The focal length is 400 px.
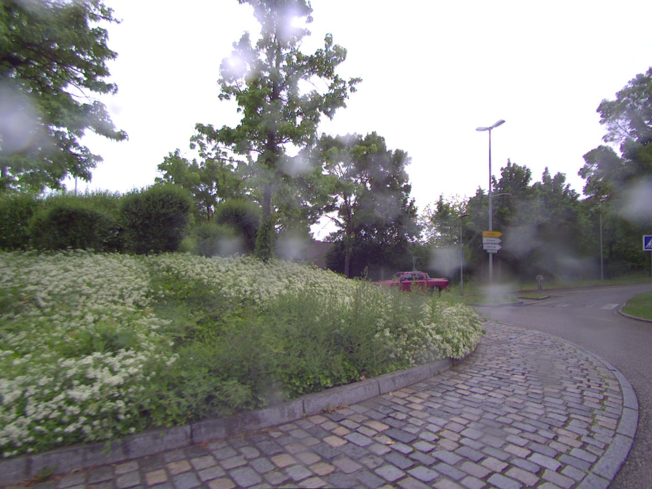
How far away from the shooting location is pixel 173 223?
10157mm

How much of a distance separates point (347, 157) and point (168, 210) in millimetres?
4640

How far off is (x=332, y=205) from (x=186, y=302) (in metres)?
27.2

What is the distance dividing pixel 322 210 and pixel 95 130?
1016 inches

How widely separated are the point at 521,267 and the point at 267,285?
178 feet

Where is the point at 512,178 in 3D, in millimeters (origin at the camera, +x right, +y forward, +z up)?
(17057, 37507, 5795)

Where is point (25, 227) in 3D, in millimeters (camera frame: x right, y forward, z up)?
(-6602, 8587, 352)

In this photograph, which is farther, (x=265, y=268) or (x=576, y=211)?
(x=576, y=211)

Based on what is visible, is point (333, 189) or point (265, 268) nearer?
point (265, 268)

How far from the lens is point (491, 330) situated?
9.21 m

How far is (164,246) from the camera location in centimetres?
1013

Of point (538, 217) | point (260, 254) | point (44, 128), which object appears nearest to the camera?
point (44, 128)

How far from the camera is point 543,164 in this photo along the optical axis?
4335cm

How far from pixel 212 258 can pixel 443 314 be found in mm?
4487

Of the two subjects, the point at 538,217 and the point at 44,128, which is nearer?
the point at 44,128

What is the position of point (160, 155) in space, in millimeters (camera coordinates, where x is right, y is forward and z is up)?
(-7161, 17138, 3684)

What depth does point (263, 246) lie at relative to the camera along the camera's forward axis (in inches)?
370

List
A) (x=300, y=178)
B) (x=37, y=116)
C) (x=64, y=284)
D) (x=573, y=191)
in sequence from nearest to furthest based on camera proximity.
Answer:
(x=64, y=284)
(x=37, y=116)
(x=300, y=178)
(x=573, y=191)

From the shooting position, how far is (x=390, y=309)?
5.62m

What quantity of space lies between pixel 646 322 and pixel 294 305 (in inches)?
520

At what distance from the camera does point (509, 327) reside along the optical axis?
9992 mm

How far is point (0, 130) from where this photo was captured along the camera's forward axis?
5.86 metres

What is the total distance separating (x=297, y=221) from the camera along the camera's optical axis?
115ft
